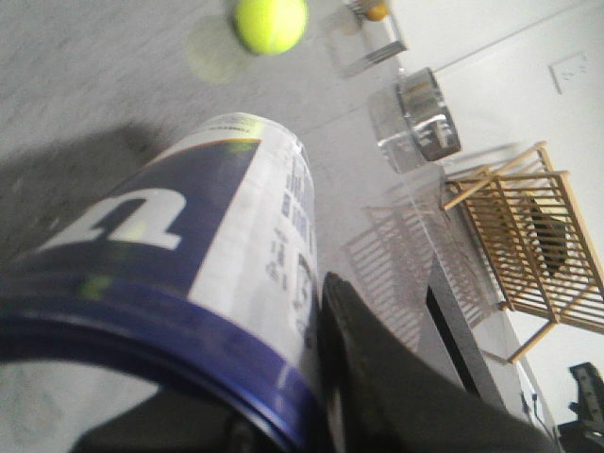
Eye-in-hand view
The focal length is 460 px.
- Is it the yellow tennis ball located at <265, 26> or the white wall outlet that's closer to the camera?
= yellow tennis ball
